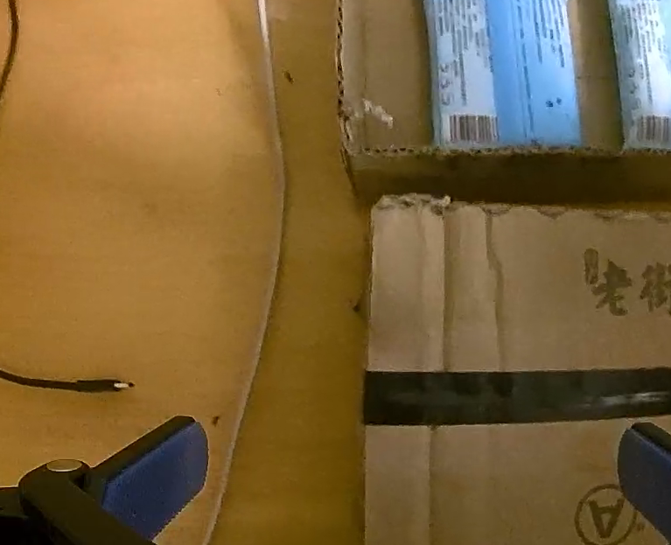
Which is farther from the spot the photo was taken from, the point at x=265, y=66 or the point at x=527, y=535?
The point at x=265, y=66, by depth.
Which is farther from the spot the photo was taken from, the point at x=257, y=446 or the point at x=662, y=354?
The point at x=257, y=446, by depth.
How far into the scene is the point at x=229, y=378, counting from the camera? Round it.
Roughly 0.30 m from the viewpoint.
How far does the point at x=99, y=396 lie from the point of view of this shot? Round it.
The camera is 0.30 m from the point at x=99, y=396.
The point at x=66, y=360: less than 0.39 m from camera? Yes or no?
yes
How far are the point at x=66, y=360 and the point at x=265, y=66 from each other? Round it.
Roughly 0.18 m.
